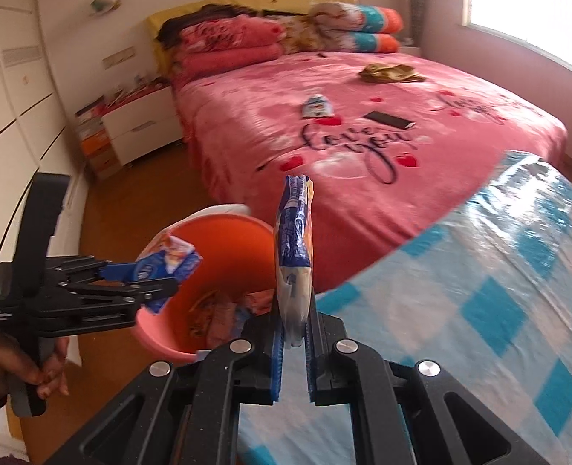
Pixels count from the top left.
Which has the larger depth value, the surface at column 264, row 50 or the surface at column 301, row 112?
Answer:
The surface at column 264, row 50
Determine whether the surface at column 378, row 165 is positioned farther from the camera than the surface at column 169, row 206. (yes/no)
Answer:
No
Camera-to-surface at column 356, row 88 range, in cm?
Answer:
Approximately 87.7 cm
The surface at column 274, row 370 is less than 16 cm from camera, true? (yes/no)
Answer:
Yes
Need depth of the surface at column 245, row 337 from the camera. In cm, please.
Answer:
Approximately 8.8 cm
